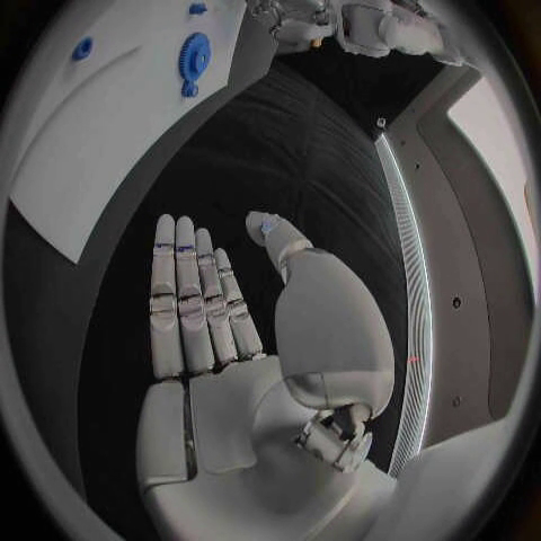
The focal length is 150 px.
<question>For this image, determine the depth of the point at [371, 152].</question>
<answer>162 cm</answer>
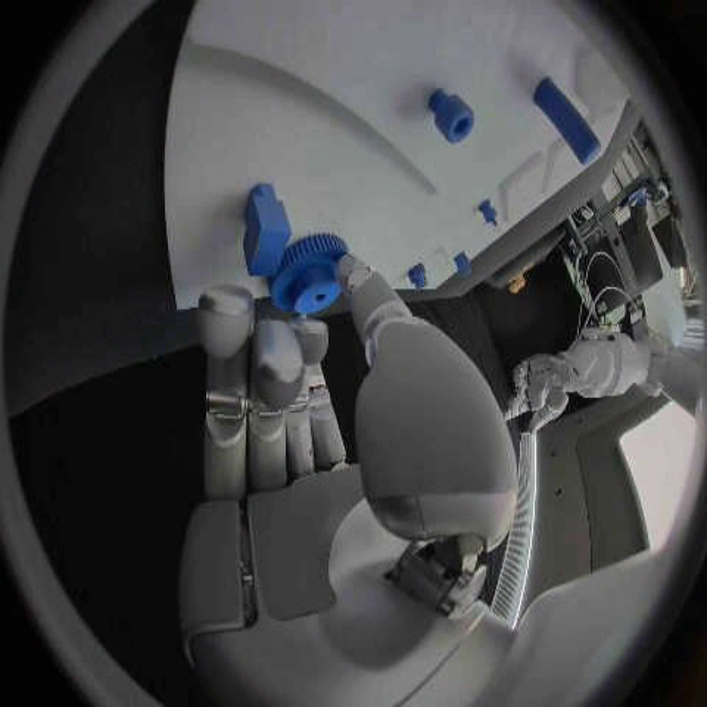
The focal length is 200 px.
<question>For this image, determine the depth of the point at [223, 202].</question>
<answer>7 cm</answer>
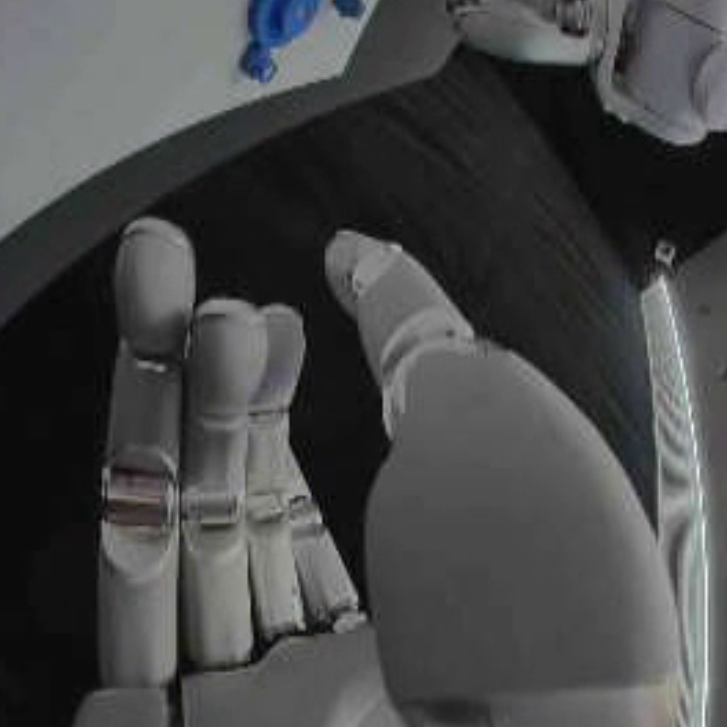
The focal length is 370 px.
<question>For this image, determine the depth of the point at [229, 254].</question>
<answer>80 cm</answer>
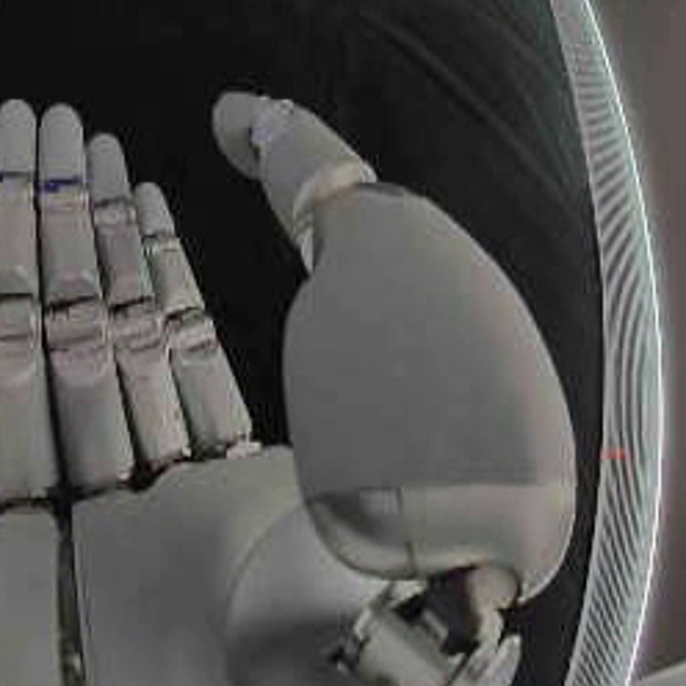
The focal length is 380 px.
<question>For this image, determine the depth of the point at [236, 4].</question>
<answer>66 cm</answer>
